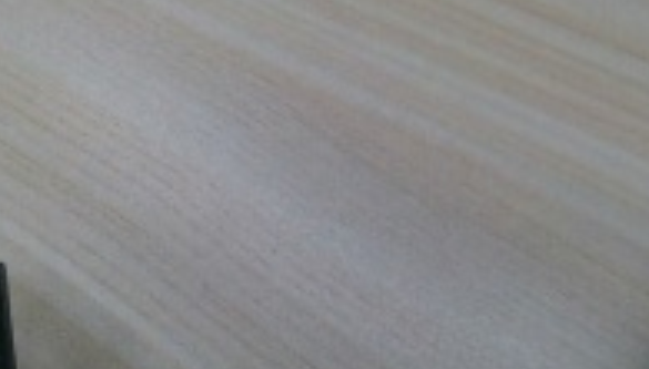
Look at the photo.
distance camera the point at 191,334 10.1cm.
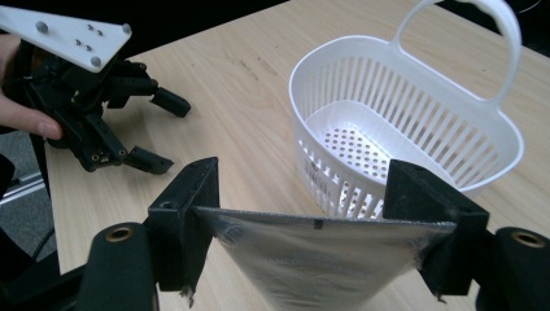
distance camera the point at 493,167 18.5cm.
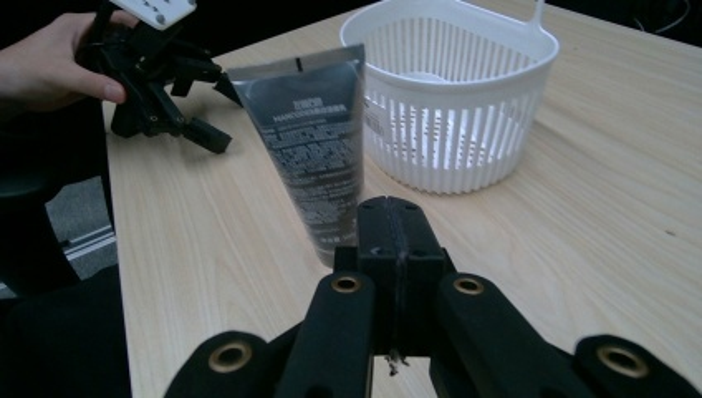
distance camera the point at 497,100 21.4cm.
